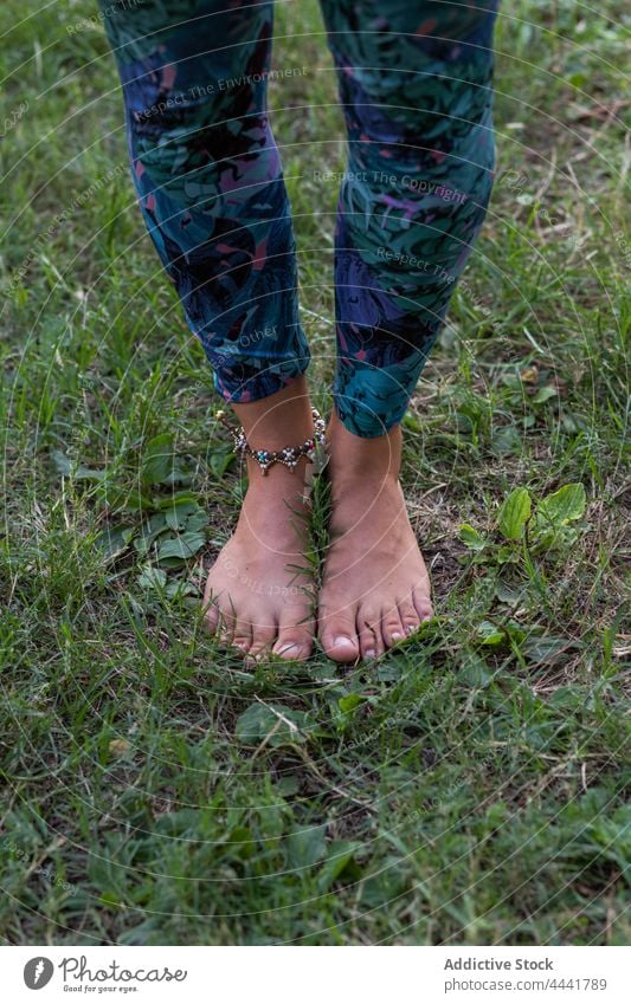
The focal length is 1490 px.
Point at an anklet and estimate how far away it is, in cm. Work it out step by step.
Location: (283, 453)
Endpoints: (234, 445), (323, 446)
Size in the image = sqrt((323 - 234)^2 + (446 - 445)^2) = 89 px
Physical size: about 7.8 cm
Depth = focal length * physical size / size in the image = 1490 * 7.8 / 89 = 130.6 cm
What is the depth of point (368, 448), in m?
1.284
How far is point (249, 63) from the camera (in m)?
1.112
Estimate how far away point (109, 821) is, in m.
1.170
